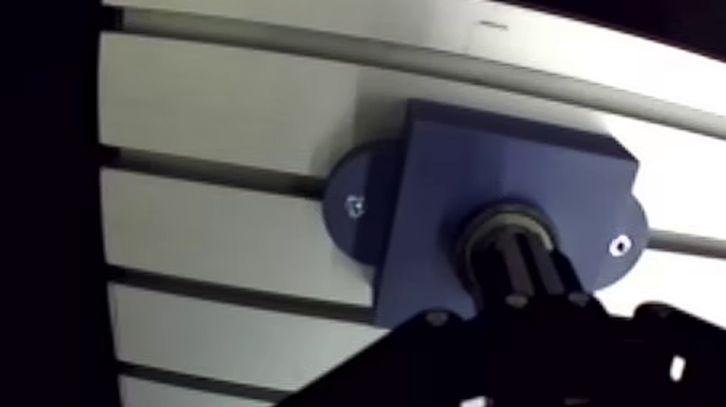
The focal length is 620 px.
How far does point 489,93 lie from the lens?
0.656 ft

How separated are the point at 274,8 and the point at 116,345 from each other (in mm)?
158

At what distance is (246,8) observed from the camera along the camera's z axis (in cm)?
18.9

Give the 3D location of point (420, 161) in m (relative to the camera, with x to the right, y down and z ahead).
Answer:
(0.017, -0.013, 0.183)

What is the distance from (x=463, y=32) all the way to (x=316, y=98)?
0.173 ft

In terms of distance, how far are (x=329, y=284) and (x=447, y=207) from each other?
0.211 feet

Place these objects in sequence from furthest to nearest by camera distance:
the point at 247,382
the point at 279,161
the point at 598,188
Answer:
the point at 247,382 > the point at 279,161 > the point at 598,188

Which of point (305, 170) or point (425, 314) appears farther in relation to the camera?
point (305, 170)

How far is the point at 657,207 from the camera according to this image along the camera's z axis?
216 mm

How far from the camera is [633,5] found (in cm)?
18.6

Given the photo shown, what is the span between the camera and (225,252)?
0.743 feet

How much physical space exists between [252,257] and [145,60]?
0.082 m

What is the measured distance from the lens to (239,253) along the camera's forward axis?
22.7 cm

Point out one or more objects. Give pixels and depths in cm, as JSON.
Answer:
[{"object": "blue-grey housing", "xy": [439, 204], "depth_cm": 18.9}]

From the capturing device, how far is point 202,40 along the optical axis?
19.7 centimetres

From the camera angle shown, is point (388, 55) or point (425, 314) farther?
point (388, 55)

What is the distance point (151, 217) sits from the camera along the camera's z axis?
22.1cm

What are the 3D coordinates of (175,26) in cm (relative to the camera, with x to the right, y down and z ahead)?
(-6.4, -6.0, 19.6)
